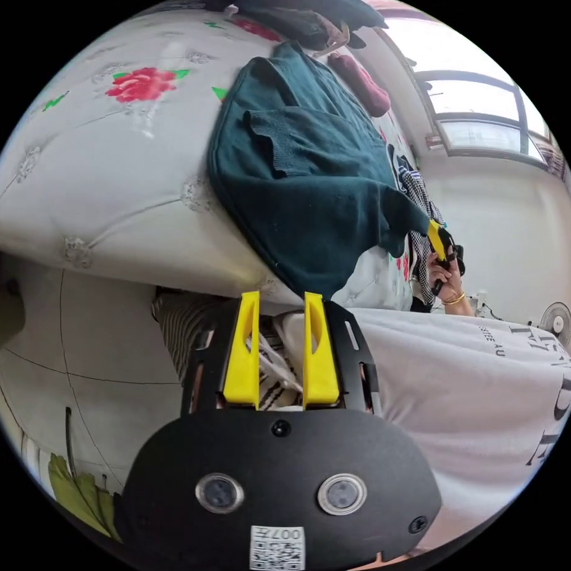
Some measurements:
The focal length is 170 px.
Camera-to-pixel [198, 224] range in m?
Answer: 0.131
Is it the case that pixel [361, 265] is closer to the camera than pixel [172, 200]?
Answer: No
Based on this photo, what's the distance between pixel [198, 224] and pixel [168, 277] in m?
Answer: 0.053
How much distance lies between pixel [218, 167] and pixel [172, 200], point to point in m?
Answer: 0.048
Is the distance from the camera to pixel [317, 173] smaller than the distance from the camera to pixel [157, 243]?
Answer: No
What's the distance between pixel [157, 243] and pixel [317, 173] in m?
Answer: 0.211
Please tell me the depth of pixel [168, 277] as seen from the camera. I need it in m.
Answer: 0.133
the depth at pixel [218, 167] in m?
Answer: 0.125
